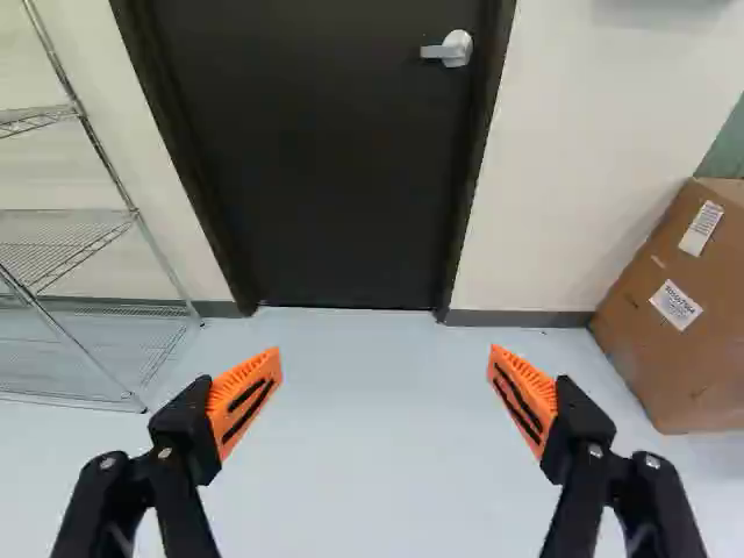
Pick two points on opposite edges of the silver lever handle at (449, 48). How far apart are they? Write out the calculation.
Real size ≈ 14.4 cm
Endpoints: (420, 48), (472, 48)
Apparent size = 472 - 420 = 52 px
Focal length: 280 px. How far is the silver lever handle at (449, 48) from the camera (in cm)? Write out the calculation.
Distance = focal length × real size / apparent size = 280 × 14.4 / 52 = 77.5 cm
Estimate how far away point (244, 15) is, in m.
0.742
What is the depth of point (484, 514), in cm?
80.0
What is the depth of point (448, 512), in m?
0.802
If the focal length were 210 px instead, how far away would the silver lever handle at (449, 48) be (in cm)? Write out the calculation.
Distance = focal length × real size / apparent size = 210 × 14.4 / 52 = 58.2 cm
